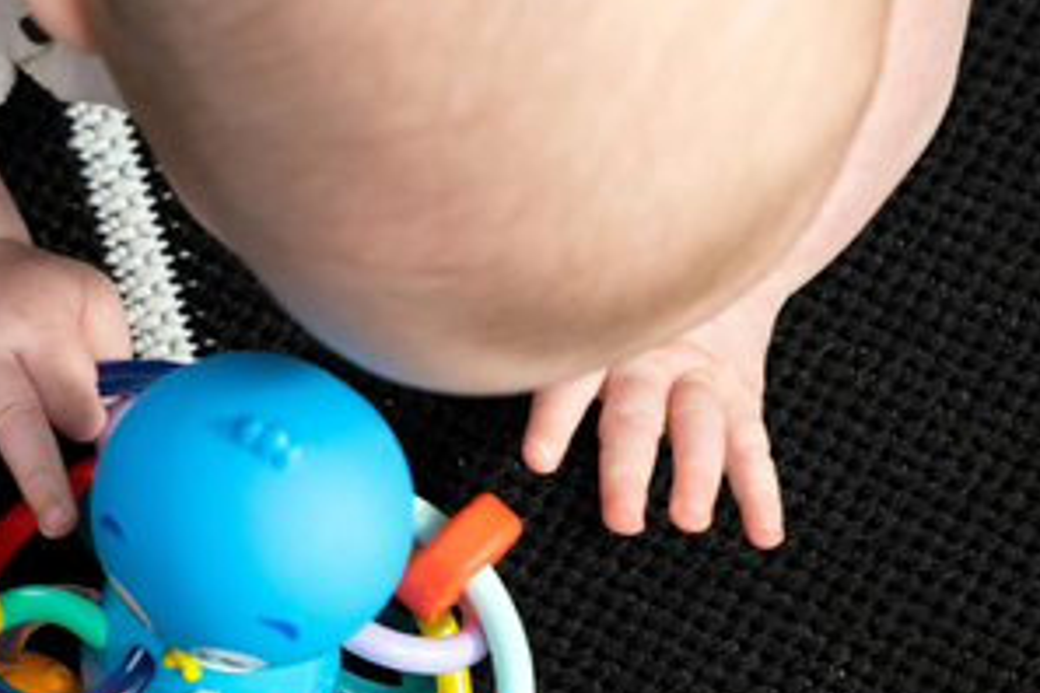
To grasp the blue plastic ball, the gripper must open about 2.0 inches.
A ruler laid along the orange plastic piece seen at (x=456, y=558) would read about 1.0 inches.
